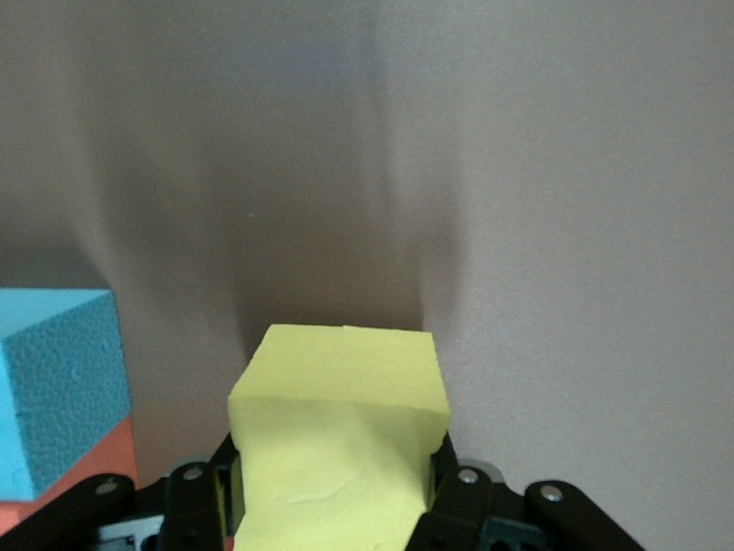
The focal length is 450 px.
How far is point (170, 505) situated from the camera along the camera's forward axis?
9.9 cm

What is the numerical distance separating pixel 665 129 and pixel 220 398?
0.698ft

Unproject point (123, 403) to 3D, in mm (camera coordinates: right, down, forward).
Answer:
(-111, 55, 198)

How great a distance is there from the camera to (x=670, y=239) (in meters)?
0.175

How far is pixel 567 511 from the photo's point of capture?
10.0 cm

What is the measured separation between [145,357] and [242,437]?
98 mm

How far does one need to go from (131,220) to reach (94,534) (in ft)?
0.405

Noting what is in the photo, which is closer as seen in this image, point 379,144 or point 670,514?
point 379,144

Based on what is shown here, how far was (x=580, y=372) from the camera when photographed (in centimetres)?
19.1

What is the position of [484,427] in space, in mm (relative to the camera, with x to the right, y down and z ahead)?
(51, 66, 199)

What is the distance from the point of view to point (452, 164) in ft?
0.563

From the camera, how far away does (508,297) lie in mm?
184

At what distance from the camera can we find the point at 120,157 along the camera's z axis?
0.176 m

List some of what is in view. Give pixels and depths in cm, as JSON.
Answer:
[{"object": "cube", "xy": [340, 448], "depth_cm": 12.5}]

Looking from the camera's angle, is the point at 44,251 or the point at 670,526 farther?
the point at 670,526

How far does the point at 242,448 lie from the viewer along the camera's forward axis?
0.128 m

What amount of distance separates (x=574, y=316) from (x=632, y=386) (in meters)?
0.043

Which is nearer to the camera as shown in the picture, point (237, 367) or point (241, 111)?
point (241, 111)
